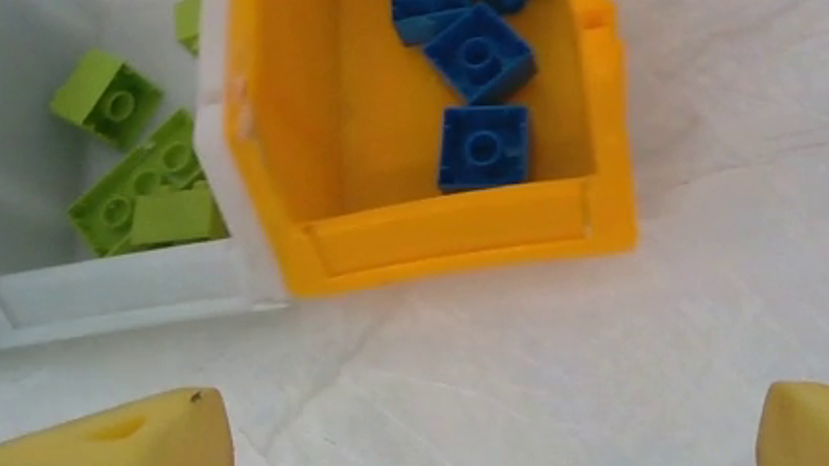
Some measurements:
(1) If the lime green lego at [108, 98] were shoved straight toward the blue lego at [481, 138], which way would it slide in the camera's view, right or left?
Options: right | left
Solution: right
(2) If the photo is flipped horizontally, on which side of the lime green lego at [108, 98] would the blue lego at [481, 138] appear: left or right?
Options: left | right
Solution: left
